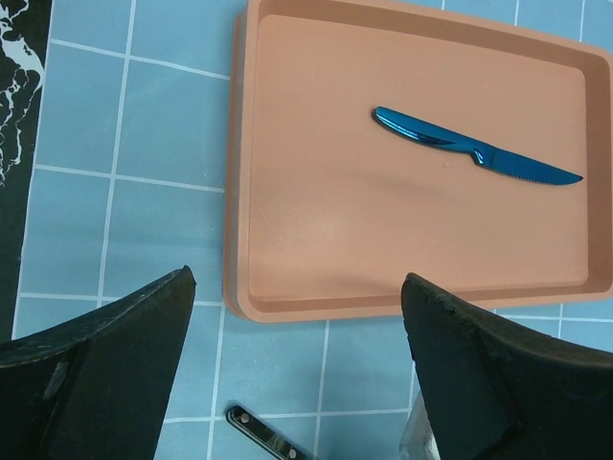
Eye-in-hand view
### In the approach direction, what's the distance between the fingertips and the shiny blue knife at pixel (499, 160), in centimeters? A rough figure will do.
Looks like 17 cm.

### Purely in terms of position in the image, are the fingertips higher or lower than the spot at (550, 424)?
The fingertips are higher in the image.

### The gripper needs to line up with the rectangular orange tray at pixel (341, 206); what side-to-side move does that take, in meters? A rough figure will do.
For the rectangular orange tray at pixel (341, 206): 0.03 m right.

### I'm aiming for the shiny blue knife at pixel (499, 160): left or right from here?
I'd say right.

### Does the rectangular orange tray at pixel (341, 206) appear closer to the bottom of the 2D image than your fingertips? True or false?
False.

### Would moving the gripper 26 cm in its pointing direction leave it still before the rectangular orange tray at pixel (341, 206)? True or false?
false

